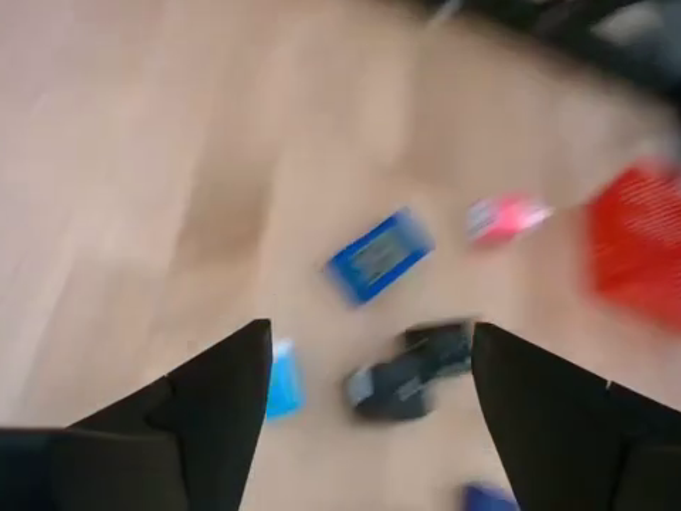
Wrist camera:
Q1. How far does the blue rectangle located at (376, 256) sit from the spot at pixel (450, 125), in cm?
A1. 15.8

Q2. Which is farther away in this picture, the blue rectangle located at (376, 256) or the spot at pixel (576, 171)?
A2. spot at pixel (576, 171)

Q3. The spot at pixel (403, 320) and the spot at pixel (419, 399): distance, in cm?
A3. 6.3

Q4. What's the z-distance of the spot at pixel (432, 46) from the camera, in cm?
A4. 41.1

